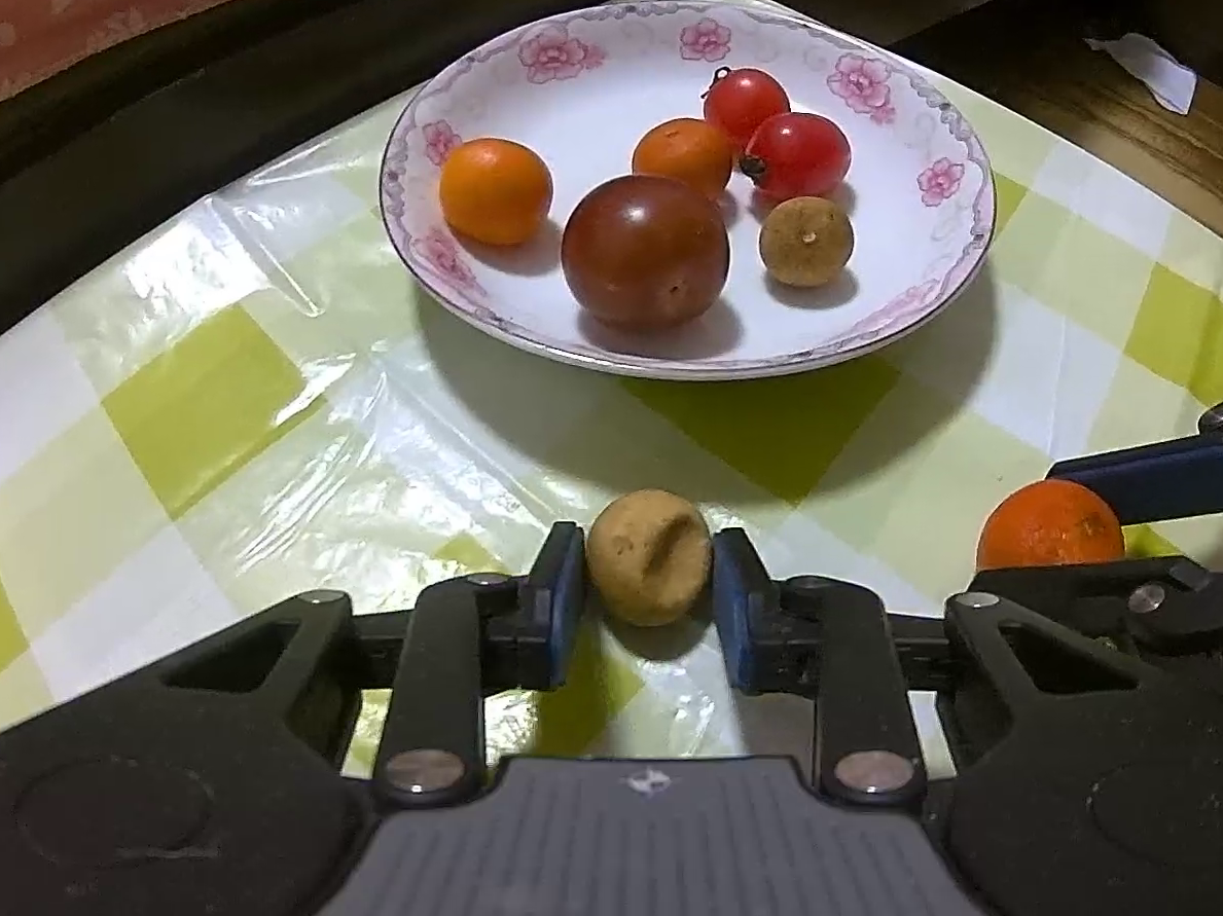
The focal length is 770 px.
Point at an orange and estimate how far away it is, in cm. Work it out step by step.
Location: (495, 182)
Opposite edges: (440, 178), (549, 205)
Span in pixels = √((549 - 440)² + (205 - 178)²) = 112 px
Actual span ≈ 3.2 cm
Distance from the camera = focal length × actual span / span in pixels = 770 × 3.2 / 112 = 22.0 cm
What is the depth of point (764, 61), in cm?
27.1
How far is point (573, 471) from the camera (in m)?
0.185
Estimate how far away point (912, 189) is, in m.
0.230
